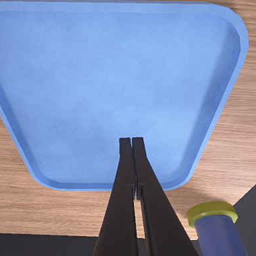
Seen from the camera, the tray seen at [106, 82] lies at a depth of 0.179 m.
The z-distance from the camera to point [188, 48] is 0.162 m.
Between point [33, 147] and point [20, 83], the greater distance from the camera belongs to point [33, 147].
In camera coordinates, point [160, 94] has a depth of 0.191 m.
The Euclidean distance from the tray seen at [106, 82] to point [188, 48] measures 0.078 m.
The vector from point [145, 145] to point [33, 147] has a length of 0.145 m.
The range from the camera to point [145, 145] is 0.240 m.
